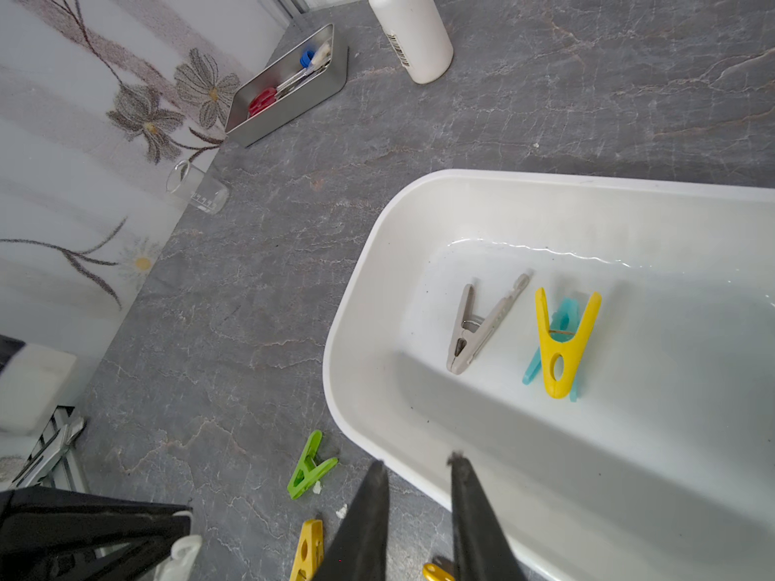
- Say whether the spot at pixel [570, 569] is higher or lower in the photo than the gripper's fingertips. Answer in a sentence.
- In the photo, the spot at pixel [570, 569] appears lower than the gripper's fingertips.
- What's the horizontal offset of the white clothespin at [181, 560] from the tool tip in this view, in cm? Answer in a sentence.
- The side-to-side move that centers the gripper on the white clothespin at [181, 560] is 13.3 cm left.
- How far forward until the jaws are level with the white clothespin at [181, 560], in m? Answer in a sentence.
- The forward offset of the white clothespin at [181, 560] from the gripper's fingertips along the approach axis is 0.044 m.
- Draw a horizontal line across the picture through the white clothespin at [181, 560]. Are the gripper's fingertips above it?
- Yes.
